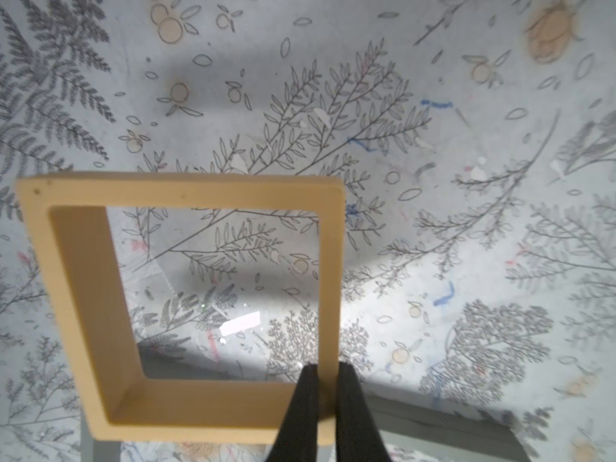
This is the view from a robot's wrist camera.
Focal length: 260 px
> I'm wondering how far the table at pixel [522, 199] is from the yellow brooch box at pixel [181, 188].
~14.4 centimeters.
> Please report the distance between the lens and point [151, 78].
~12.7 centimeters.
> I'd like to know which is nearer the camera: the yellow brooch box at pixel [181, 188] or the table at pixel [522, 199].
The yellow brooch box.
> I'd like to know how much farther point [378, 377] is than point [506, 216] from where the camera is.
~2.6 centimeters.
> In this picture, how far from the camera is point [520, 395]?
~13.6 centimeters.
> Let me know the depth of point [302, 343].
~14.6 centimeters.
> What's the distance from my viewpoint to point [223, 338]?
~15.1 centimeters.
